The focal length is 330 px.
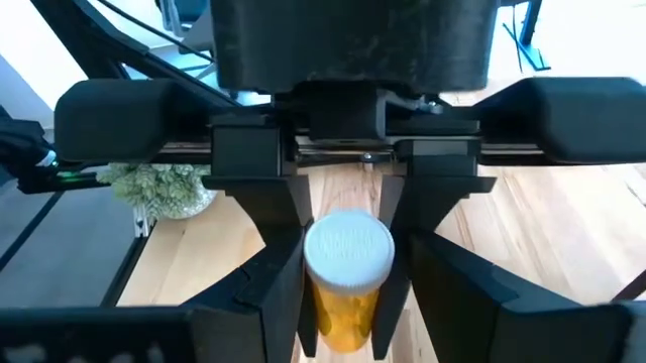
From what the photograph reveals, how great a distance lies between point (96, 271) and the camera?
4.774 feet

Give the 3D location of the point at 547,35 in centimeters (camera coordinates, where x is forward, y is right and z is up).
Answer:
(215.7, 144.9, 97.4)

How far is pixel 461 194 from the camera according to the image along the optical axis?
11.2 centimetres

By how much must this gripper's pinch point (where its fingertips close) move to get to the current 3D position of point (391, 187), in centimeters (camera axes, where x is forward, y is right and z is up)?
(1.6, 1.3, 1.6)

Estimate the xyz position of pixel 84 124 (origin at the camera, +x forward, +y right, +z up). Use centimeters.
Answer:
(8.7, -6.7, 1.5)

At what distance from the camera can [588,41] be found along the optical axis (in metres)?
2.019

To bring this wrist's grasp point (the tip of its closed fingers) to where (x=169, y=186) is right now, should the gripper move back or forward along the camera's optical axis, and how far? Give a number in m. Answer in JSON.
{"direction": "forward", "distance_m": 0.267}

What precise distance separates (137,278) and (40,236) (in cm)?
180.3

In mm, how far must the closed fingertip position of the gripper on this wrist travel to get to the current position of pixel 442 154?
39

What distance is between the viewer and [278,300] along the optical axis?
0.068 metres

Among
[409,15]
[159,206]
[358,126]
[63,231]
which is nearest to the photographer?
[409,15]

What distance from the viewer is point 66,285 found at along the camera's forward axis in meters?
1.426

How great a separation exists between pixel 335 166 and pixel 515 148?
0.375 metres

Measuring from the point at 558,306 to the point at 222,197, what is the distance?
0.463 metres

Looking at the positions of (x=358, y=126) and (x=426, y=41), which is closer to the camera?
(x=426, y=41)

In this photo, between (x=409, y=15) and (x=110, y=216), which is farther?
(x=110, y=216)

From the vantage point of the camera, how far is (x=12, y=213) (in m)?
1.822

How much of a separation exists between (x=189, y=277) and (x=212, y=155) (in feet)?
1.125

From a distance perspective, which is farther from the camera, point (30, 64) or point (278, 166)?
point (30, 64)

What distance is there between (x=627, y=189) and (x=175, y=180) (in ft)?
1.735

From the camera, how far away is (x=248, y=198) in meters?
0.106

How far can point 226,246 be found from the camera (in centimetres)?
41.3

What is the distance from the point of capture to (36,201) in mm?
1864

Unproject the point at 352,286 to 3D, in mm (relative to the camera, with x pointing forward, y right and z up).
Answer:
(89, 6, -29)

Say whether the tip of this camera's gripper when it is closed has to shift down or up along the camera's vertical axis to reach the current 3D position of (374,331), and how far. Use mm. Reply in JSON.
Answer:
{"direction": "down", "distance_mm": 39}

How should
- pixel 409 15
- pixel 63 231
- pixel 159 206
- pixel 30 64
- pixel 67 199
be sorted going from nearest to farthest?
pixel 409 15 < pixel 159 206 < pixel 63 231 < pixel 67 199 < pixel 30 64

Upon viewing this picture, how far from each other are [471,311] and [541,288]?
1.4 cm
